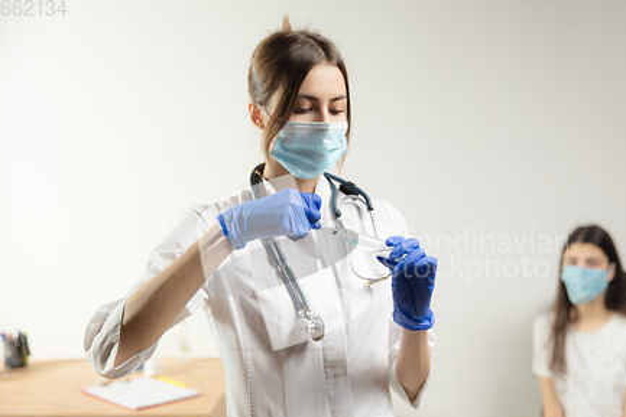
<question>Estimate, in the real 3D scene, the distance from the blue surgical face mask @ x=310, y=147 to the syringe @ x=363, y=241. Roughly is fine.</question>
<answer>I get 8in.</answer>
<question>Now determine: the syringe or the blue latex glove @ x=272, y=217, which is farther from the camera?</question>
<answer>That's the syringe.</answer>
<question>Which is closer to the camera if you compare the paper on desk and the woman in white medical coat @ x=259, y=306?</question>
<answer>The woman in white medical coat sits closer.</answer>
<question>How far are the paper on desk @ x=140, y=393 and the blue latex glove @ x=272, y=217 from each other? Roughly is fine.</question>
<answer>About 38in, straight-line.</answer>
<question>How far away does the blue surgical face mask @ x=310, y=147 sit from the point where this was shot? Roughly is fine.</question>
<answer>Looks like 40in.</answer>
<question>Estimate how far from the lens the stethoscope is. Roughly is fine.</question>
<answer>Around 38in.</answer>
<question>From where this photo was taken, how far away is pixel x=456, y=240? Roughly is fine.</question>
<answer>Its depth is about 75in.</answer>
